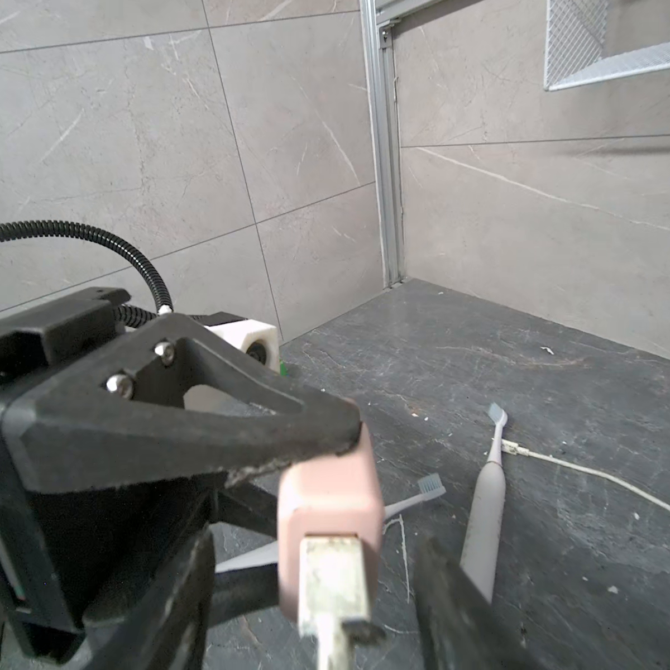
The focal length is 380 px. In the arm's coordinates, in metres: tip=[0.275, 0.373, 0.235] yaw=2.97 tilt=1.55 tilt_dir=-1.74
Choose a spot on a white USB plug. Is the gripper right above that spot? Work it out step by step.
White USB plug: at (333, 575)
Spot straight below the gripper: (320, 549)
Gap right in the picture ≈ 0.004 m
Gap up in the picture ≈ -0.010 m
Picture right, in the arm's axes = (cos(yaw), sin(yaw)) = (cos(2.97), sin(2.97)) = (-0.985, 0.171)
Picture up, in the arm's axes = (-sin(yaw), cos(yaw)) = (-0.171, -0.985)
Move = gap right × picture right + gap up × picture up = 0.004 × (-0.985, 0.171) + (-0.010) × (-0.171, -0.985) = (-0.002, 0.011) m
Goal = tip + move = (0.275, 0.373) + (-0.002, 0.011) = (0.273, 0.384) m
Distance to move = √((-0.002)² + 0.011²) = 0.011 m
Lined up (within 0.02 m)? 0.011 < 0.02, so yes
